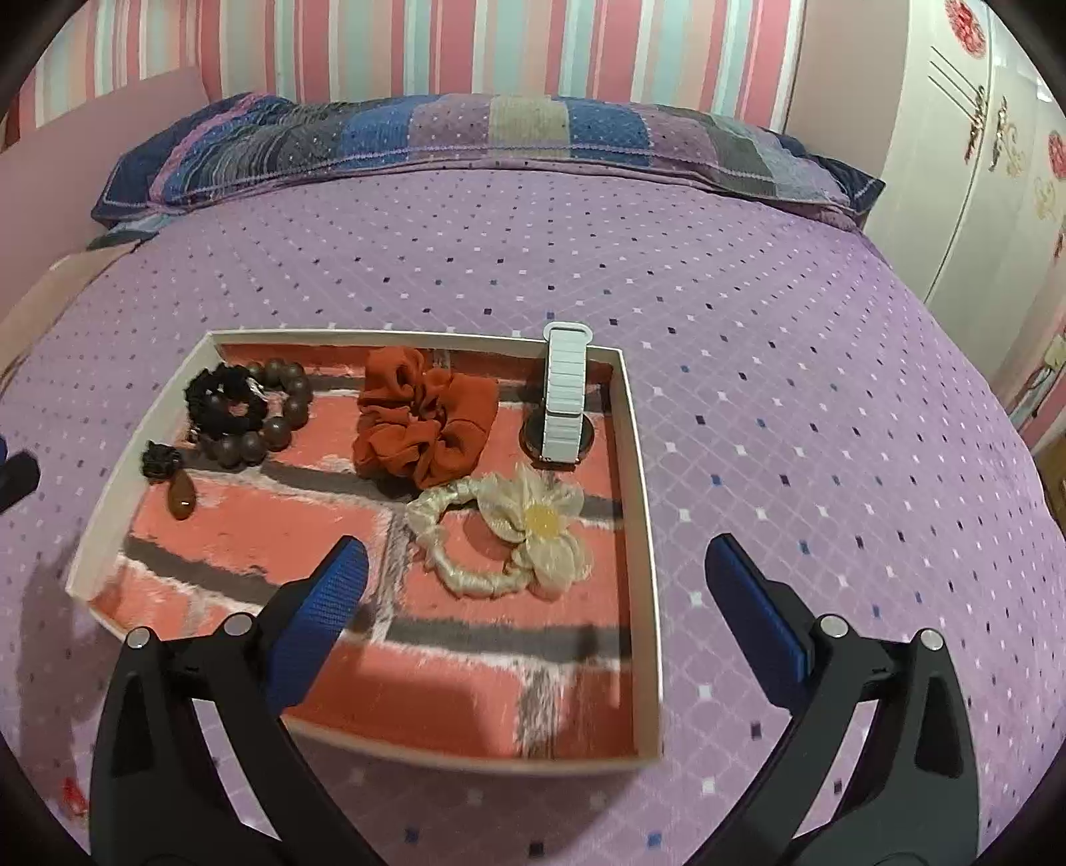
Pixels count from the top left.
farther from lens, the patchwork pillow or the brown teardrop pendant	patchwork pillow
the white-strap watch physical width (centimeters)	2
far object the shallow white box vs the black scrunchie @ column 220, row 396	black scrunchie
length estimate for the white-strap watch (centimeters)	8
